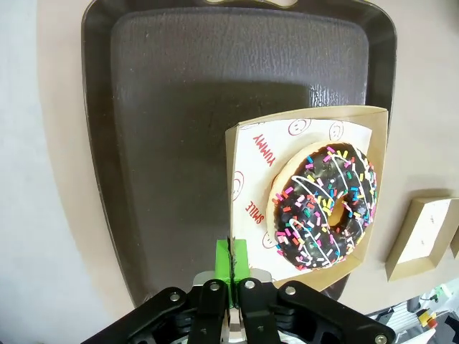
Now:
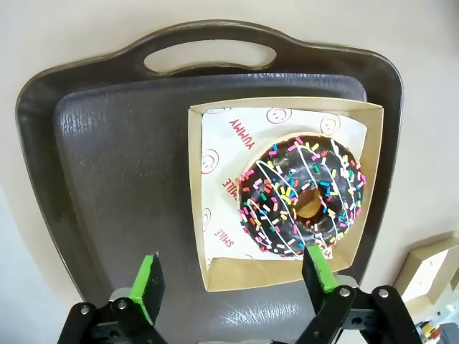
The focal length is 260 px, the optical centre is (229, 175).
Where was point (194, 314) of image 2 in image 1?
[211, 240]
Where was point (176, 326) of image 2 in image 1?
[190, 256]
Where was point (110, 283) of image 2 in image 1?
[132, 199]
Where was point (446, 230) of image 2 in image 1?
[445, 185]
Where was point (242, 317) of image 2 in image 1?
hidden
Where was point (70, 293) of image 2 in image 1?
[87, 217]
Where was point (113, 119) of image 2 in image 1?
[166, 34]
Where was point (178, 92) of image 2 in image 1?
[222, 18]
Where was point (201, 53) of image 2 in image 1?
out of view
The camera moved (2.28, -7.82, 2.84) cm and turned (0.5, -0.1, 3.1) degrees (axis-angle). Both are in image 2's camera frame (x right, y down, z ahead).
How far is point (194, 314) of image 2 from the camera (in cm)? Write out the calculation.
Match in image 1: (211, 240)
Lens distortion: too large to triangulate
Depth ≈ 26.2 cm
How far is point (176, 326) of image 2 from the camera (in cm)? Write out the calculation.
Match in image 1: (190, 256)
Lens distortion: too large to triangulate
Depth ≈ 26.9 cm
